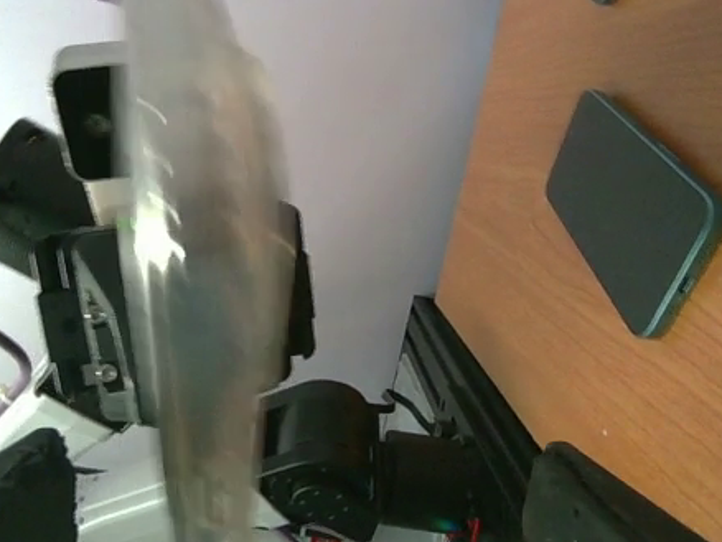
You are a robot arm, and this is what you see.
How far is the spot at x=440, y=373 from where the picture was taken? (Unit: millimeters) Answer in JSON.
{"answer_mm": 584}

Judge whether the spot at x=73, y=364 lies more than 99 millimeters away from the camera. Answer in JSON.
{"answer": true}

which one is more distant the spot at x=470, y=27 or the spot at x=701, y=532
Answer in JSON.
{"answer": "spot at x=470, y=27"}

